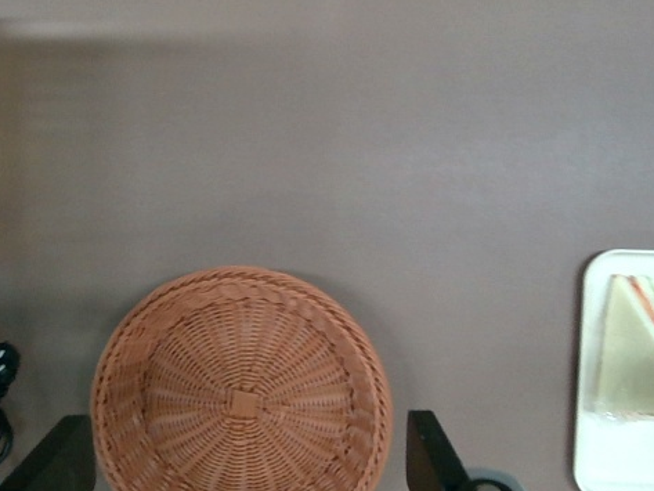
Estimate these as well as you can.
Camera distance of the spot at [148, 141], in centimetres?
around 55.6 centimetres
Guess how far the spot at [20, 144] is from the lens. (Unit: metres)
around 0.558 metres
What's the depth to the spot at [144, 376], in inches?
around 21.9 inches
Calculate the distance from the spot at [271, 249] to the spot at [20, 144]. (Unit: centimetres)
around 28.8 centimetres
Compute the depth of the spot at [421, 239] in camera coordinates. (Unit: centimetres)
around 55.7 centimetres
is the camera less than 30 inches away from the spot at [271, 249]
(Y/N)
Y
